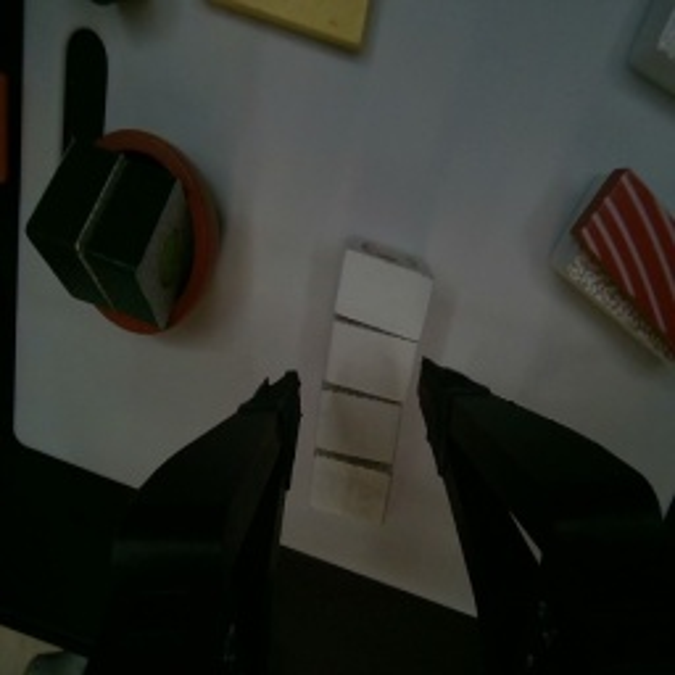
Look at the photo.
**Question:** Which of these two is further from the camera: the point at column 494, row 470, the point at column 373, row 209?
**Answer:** point at column 373, row 209

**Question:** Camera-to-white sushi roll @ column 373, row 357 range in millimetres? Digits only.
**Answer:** 181

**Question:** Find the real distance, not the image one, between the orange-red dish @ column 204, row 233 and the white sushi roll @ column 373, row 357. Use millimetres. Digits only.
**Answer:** 85

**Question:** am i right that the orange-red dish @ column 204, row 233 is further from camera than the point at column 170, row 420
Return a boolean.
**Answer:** false

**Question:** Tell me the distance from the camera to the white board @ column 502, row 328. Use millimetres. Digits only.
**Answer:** 203

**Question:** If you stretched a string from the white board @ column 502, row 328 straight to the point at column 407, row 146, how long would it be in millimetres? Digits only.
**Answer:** 80

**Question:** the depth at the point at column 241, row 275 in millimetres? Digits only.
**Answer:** 217

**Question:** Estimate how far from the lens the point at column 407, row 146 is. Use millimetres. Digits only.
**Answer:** 193

